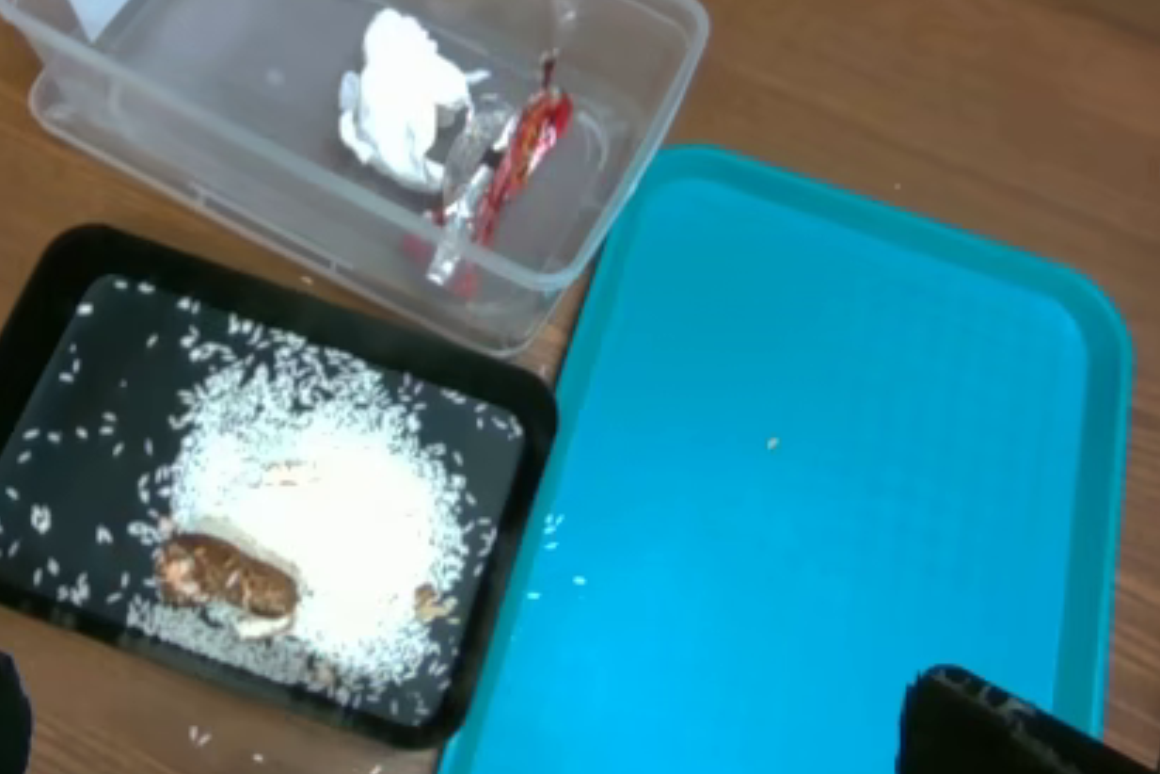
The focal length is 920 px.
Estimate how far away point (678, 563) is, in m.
0.464
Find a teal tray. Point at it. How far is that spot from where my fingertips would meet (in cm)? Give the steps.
Where the fingertips would meet: pixel (458, 704), depth ≈ 9.5 cm
Teal tray: pixel (825, 507), depth ≈ 48.2 cm
Forward = object depth − fingertip depth = 48.2 − 9.5 = 38.7 cm
Right of the fingertips ≈ 18.9 cm
Down from the fingertips ≈ 3.3 cm
Distance = √(forward² + right² + down²) = √(38.7² + 18.9² + 3.3²) = 43.2 cm
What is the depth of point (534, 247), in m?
0.513
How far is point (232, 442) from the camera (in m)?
0.460
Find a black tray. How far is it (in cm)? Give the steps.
Location: (100, 264)
Edges: (166, 662), (296, 294)
Size in the image = √((296 − 166)² + (662 − 294)²) = 390 px
Real size ≈ 19.2 cm
Depth = focal length × real size ÷ size in the image = 920 × 19.2 ÷ 390 = 45.3 cm
